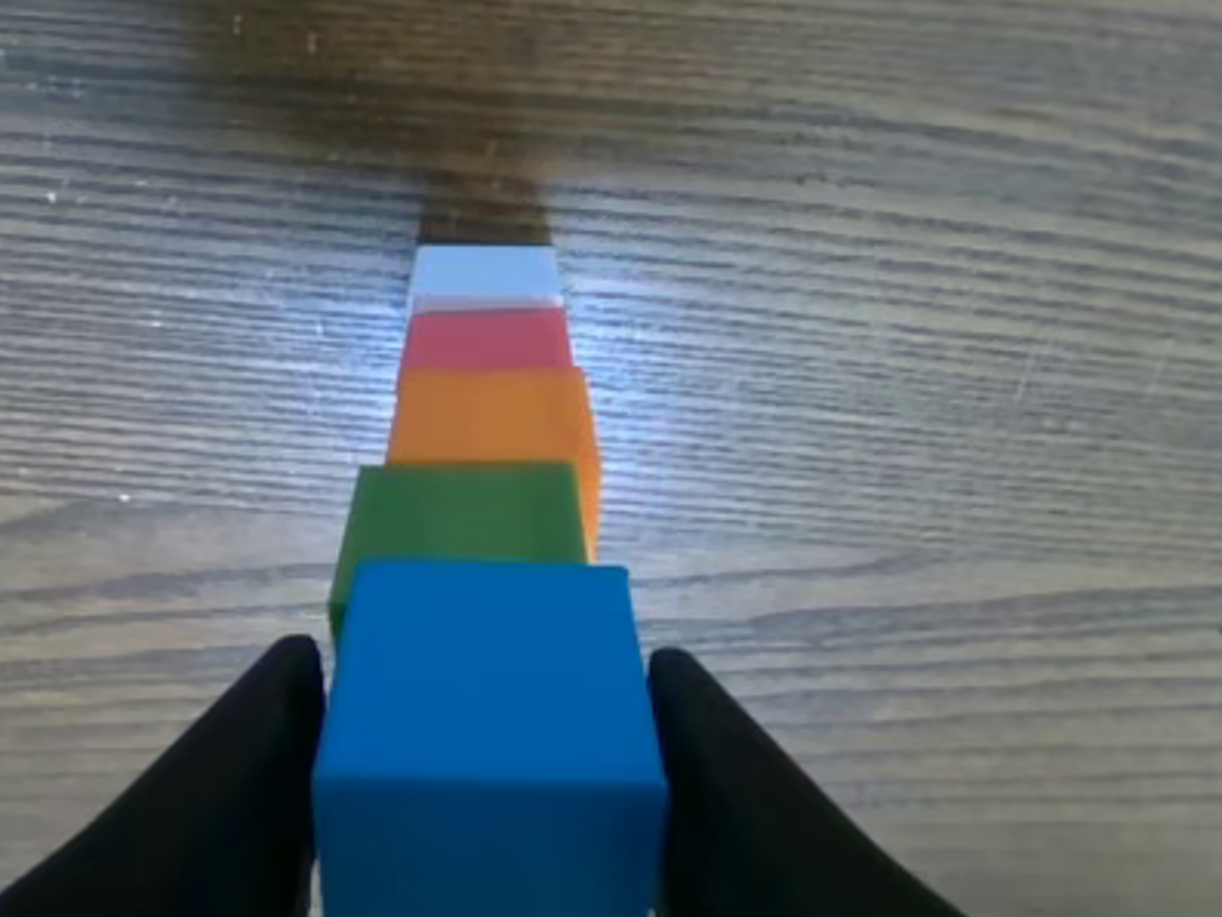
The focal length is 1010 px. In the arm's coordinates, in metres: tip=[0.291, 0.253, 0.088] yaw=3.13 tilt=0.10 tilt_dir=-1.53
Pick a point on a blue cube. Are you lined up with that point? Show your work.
Blue cube: at (487, 736)
Where the gripper would land: (478, 698)
Error right in the image ≈ 0.001 m
Error up in the image ≈ 0.010 m (as if seen from straight overhead; perspective puts the point's pixel below the landing spot)
Image right, in the arm's axes = (cos(yaw), sin(yaw)) = (cos(3.13), sin(3.13)) = (-1.000, 0.012)
Image up, in the arm's axes = (-sin(yaw), cos(yaw)) = (-0.012, -1.000)
Move = error right * image right + error up * image up = 0.001 * (-1.000, 0.012) + 0.010 * (-0.012, -1.000) = (-0.001, -0.010) m
Target = tip + move = (0.291, 0.253) + (-0.001, -0.010) = (0.290, 0.243) m
Length of the move = sqrt((-0.001)^2 + (-0.010)^2) = 0.010 m
Lined up (within 0.02 m)? 0.010 < 0.02, so yes
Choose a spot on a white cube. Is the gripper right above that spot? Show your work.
White cube: at (481, 275)
Where the gripper would land: (478, 698)
Error right in the image ≈ -0.002 m
Error up in the image ≈ 0.018 m
Image right, in the arm's axes = (cos(yaw), sin(yaw)) = (cos(3.13), sin(3.13)) = (-1.000, 0.012)
Image up, in the arm's axes = (-sin(yaw), cos(yaw)) = (-0.012, -1.000)
Move = error right * image right + error up * image up = -0.002 * (-1.000, 0.012) + 0.018 * (-0.012, -1.000) = (0.002, -0.018) m
Target = tip + move = (0.291, 0.253) + (0.002, -0.018) = (0.293, 0.235) m
Length of the move = sqrt(0.002^2 + (-0.018)^2) = 0.018 m
Lined up (within 0.02 m)? 0.018 < 0.02, so yes
